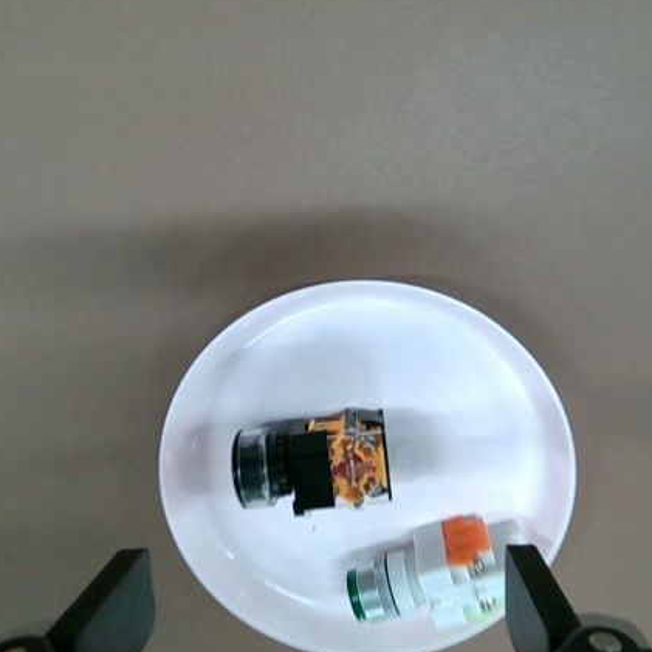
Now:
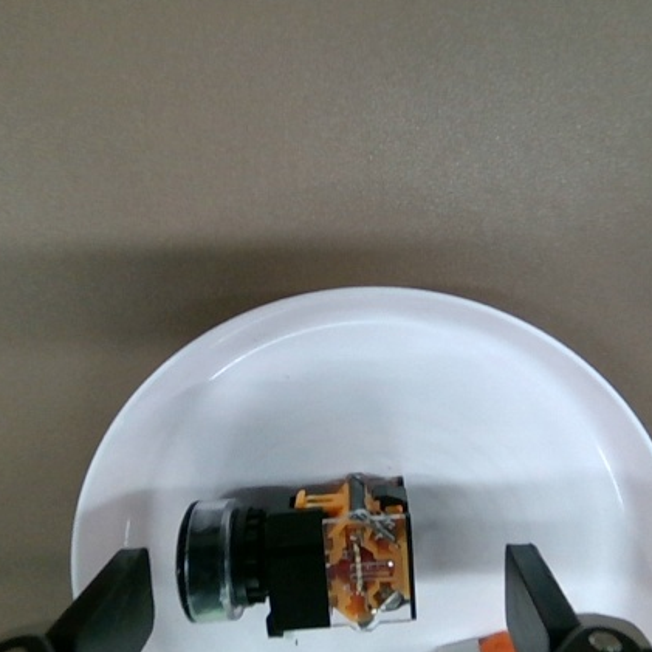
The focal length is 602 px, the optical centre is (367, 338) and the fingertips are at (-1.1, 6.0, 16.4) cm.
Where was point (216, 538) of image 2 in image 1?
[256, 451]
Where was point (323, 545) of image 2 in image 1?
[328, 453]
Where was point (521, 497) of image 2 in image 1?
[466, 422]
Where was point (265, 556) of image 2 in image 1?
[290, 461]
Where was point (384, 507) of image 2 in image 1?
[368, 427]
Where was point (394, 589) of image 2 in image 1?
[376, 481]
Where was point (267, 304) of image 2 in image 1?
[286, 293]
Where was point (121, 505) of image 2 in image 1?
[189, 434]
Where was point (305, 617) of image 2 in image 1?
[318, 500]
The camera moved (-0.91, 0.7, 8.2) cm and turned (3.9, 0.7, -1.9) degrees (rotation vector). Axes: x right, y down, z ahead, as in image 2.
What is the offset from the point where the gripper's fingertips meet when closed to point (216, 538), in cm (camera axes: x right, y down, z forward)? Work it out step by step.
Match in image 1: (256, 451)
Lens distortion: small
Corrected for the turn = (256, 451) rotated by (-3.9, -0.7, 1.9) degrees = (242, 490)
Parallax in y = 490 - 538 = -48 px
Pixels from centre = 490 - 338 = 152 px
Depth = (focal length * move down - pixels from centre * move ahead) / parallax = (602 * 0.7 - 152 * 8.2) / (-48) = (421.4 - 1246.4) / (-48) = -825 / (-48) = 17.2 cm
Right of the camera = (x - centre x) * depth / focal length = (216 - 367) * 17.2 / 602 = -4.3 cm
Down from the camera = (y - centre y) * depth / focal length = (538 - 338) * 17.2 / 602 = 5.7 cm
Offset = (right, down, depth) - fingertips = (-4.3, 5.7, 17.2) - (-1.1, 6.0, 16.4) = (-3.2, -0.3, 0.8) cm
Would closing now pinch that exact spot? maybe
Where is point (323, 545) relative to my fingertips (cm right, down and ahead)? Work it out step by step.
Match in image 1: (328, 453)
Lens distortion: small
Corrected for the turn = (328, 453) rotated by (-3.9, -0.7, 1.9) degrees = (315, 495)
Parallax in y = 495 - 545 = -50 px
Pixels from centre = 495 - 338 = 157 px
Depth = (focal length * move down - pixels from centre * move ahead) / parallax = (602 * 0.7 - 157 * 8.2) / (-50) = (421.4 - 1287.4) / (-50) = -866 / (-50) = 17.3 cm
Right of the camera = (x - centre x) * depth / focal length = (323 - 367) * 17.3 / 602 = -1.3 cm
Down from the camera = (y - centre y) * depth / focal length = (545 - 338) * 17.3 / 602 = 5.9 cm
Offset = (right, down, depth) - fingertips = (-1.3, 5.9, 17.3) - (-1.1, 6.0, 16.4) = (-0.2, -0.1, 0.9) cm
Would closing now pinch that exact spot? maybe
